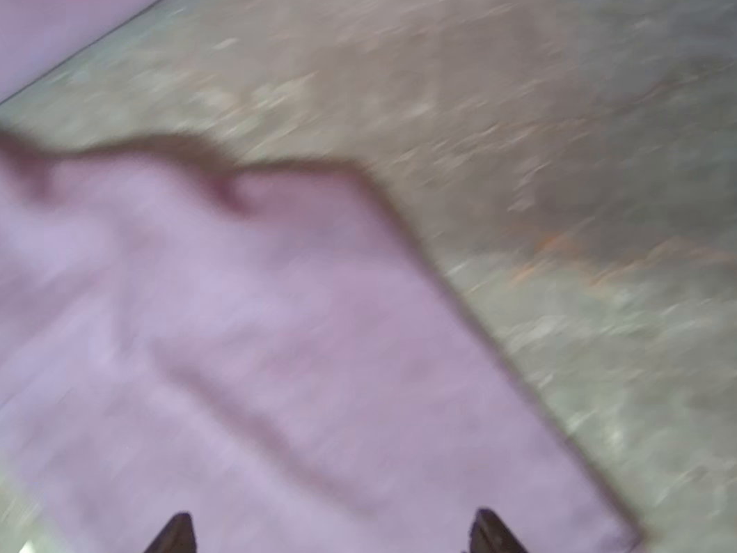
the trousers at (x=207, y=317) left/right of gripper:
left
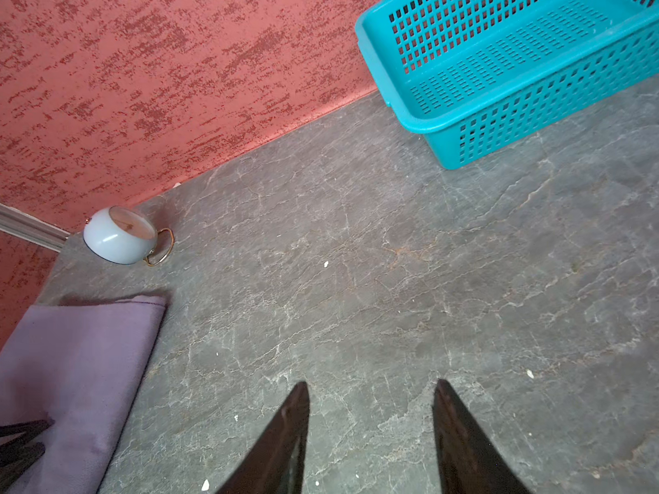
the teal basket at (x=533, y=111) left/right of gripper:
right
